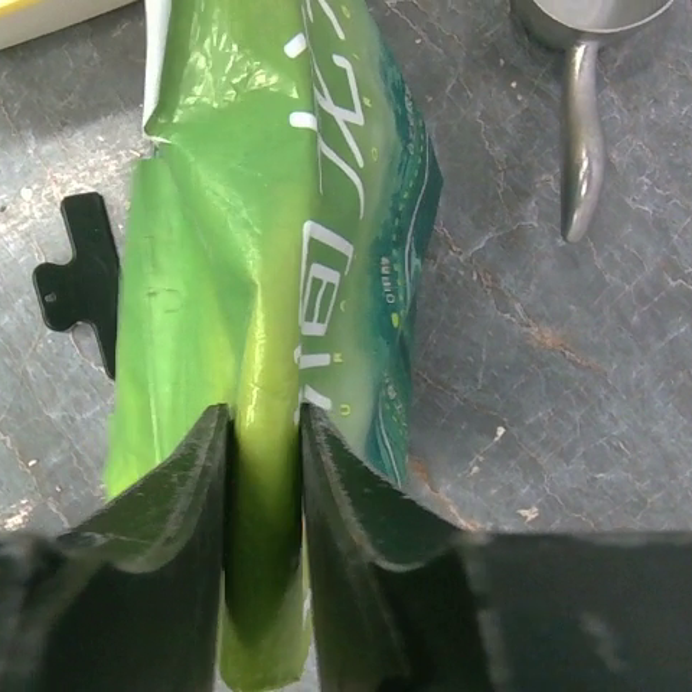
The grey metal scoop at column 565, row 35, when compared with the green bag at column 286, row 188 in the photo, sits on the right.
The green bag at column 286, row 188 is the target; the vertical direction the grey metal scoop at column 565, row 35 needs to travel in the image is down.
